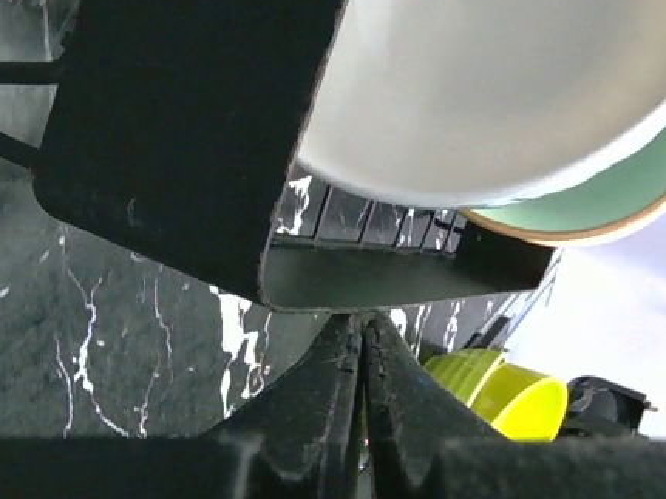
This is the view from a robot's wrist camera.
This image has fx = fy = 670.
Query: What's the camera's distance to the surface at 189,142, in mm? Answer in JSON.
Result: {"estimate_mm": 100}
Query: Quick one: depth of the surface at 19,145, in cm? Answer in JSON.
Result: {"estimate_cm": 14.1}
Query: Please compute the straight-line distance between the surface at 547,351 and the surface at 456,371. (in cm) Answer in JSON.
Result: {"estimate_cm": 46.6}
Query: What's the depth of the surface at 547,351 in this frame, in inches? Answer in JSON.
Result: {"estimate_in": 34.2}
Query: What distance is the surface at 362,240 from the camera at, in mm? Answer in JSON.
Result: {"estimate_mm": 297}
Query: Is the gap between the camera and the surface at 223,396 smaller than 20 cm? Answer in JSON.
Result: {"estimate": false}
